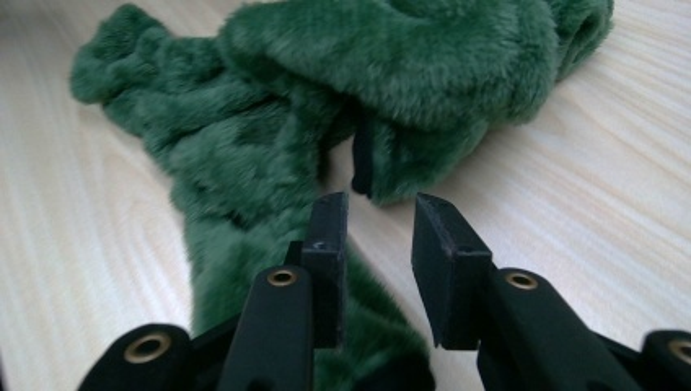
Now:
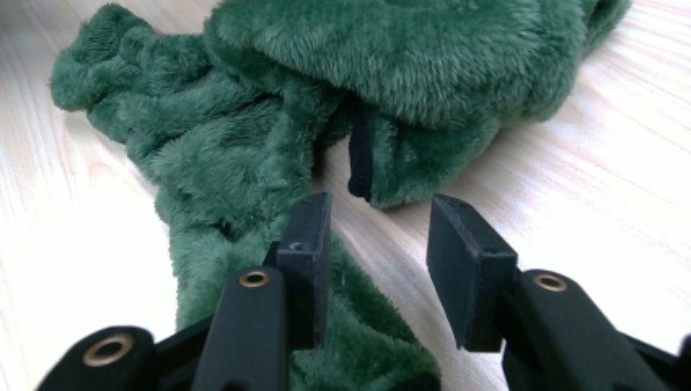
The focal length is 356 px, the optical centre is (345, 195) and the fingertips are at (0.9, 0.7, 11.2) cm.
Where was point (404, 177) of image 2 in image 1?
[401, 176]
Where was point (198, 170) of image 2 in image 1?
[214, 165]
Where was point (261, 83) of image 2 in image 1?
[271, 87]
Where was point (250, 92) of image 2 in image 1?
[259, 92]
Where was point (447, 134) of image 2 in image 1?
[439, 135]
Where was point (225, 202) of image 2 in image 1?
[238, 196]
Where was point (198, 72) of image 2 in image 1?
[210, 73]
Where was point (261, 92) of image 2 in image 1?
[270, 93]
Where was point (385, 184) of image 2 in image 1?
[384, 183]
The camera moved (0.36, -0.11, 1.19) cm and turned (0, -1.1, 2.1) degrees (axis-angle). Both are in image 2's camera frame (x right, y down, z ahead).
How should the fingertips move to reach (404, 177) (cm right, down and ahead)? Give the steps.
Same point in image 1: (401, 176)
Lens distortion: small
Corrected for the turn = (401, 176) rotated by (0, 1.1, -2.1) degrees = (407, 174)
Disparity in x = 407 - 404 = 3 px, too small to triangulate
Depth by eye: about 12.7 cm
Right of the camera = (x - centre x) * depth / focal length = (404 - 345) * 12.7 / 356 = 2.1 cm
Down from the camera = (y - centre y) * depth / focal length = (177 - 195) * 12.7 / 356 = -0.6 cm
Offset = (right, down, depth) - fingertips = (2.1, -0.6, 12.7) - (0.9, 0.7, 11.2) = (1.2, -1.3, 1.5) cm
Between the fingers? no
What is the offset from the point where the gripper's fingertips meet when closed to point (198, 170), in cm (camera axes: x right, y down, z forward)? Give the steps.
Same point in image 1: (214, 165)
Lens distortion: small
Corrected for the turn = (214, 165) rotated by (0, 1.1, -2.1) degrees = (221, 170)
Disparity in x = 221 - 198 = 23 px
Pixels from centre = 221 - 345 = -124 px
Depth = (focal length * move right - pixels from centre * move ahead) / disparity = (356 * 0.36 - (-124) * 1.19) / 23 = (128.16 - (-147.56)) / 23 = 275.72 / 23 = 12.0 cm
Right of the camera = (x - centre x) * depth / focal length = (198 - 345) * 12.0 / 356 = -5.0 cm
Down from the camera = (y - centre y) * depth / focal length = (170 - 195) * 12.0 / 356 = -0.8 cm
Offset = (right, down, depth) - fingertips = (-5.0, -0.8, 12.0) - (0.9, 0.7, 11.2) = (-5.9, -1.5, 0.8) cm
Between the fingers? no
